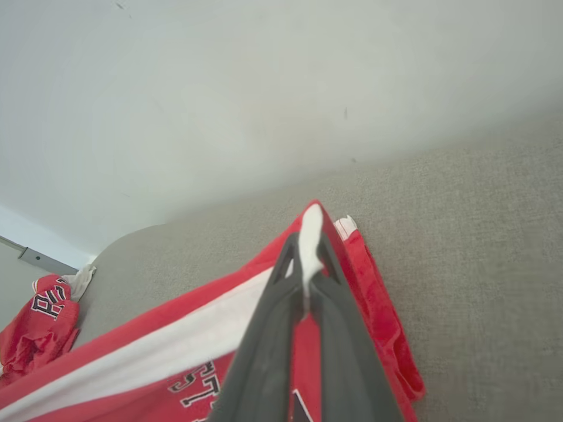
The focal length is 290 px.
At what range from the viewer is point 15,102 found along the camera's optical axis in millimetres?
591

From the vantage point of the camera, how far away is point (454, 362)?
14.4 cm

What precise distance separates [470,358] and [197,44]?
1.509 ft

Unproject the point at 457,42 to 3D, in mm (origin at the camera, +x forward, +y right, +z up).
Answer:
(315, 201, 195)

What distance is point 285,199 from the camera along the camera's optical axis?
1.211 ft

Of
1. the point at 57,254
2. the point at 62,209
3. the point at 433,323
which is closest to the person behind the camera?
the point at 433,323

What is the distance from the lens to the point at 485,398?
4.95 inches

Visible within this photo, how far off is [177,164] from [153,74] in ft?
0.581

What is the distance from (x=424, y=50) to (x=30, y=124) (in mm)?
729

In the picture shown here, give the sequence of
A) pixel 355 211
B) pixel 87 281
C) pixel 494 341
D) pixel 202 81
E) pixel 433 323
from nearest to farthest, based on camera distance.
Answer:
pixel 494 341, pixel 433 323, pixel 355 211, pixel 202 81, pixel 87 281

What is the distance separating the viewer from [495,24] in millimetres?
291

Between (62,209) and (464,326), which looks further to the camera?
(62,209)

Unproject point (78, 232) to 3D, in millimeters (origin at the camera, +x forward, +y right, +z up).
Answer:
(936, -608, -67)

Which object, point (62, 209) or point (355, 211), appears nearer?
point (355, 211)

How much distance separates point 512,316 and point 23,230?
1.297m

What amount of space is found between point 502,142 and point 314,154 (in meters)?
0.296

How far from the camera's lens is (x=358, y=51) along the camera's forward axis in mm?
357

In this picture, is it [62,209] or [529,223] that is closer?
[529,223]

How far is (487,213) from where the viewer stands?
0.627ft

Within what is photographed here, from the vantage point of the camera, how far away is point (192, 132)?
20.89 inches

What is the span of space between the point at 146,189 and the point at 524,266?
0.704m

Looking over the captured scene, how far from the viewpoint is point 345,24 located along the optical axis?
341 millimetres

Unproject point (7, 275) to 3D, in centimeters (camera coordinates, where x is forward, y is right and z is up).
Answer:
(98.6, -87.7, -20.7)
